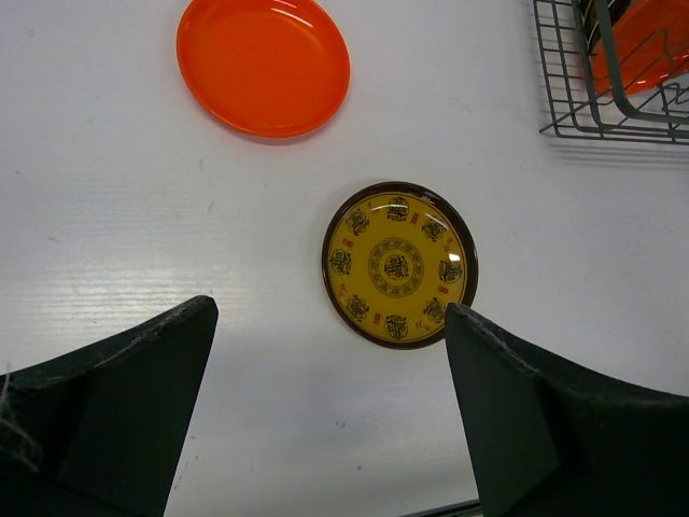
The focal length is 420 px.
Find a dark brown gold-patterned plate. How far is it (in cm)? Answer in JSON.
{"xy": [398, 261], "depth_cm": 38.9}
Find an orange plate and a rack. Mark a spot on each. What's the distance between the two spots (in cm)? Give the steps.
Orange plate: at (264, 64), depth ~ 37.8 cm
Rack: at (654, 115), depth ~ 36.9 cm
Gap across the image ~ 34.9 cm
Depth gap = 37.8 - 36.9 = 0.9 cm
Distance = sqrt(gap across the image**2 + depth gap**2) = sqrt(34.9**2 + 0.9**2) = 34.9 cm
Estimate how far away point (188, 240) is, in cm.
34.2
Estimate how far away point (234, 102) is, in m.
0.364
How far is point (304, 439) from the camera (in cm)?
34.5
